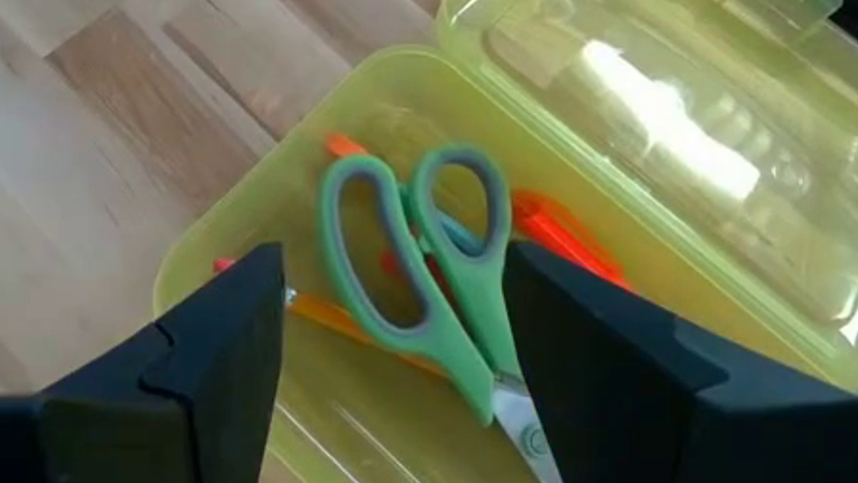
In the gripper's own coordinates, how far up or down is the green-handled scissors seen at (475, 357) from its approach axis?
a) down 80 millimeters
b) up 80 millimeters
a
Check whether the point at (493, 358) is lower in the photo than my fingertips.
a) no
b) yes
b
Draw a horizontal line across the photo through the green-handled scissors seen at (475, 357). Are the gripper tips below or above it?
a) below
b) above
b
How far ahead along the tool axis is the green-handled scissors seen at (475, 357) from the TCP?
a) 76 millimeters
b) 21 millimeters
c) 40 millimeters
a
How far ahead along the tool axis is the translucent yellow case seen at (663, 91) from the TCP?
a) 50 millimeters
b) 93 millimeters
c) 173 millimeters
c
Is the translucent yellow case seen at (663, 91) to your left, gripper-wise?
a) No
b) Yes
a
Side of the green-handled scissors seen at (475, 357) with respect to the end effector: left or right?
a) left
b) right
b
